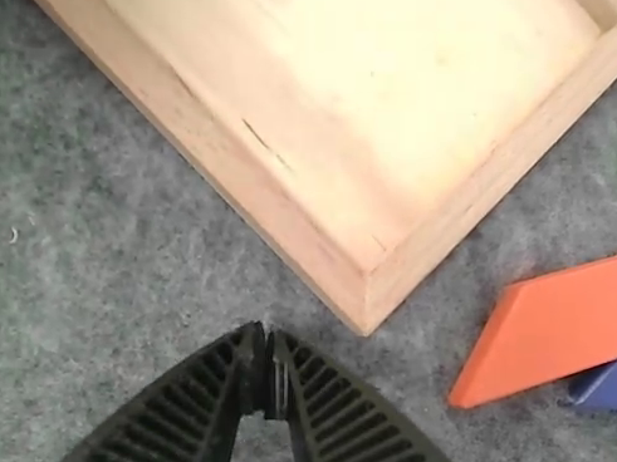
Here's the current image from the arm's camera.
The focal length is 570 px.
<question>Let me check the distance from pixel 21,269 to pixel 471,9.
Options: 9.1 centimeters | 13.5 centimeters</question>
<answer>13.5 centimeters</answer>
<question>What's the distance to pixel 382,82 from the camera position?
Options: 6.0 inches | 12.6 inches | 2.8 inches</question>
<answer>6.0 inches</answer>
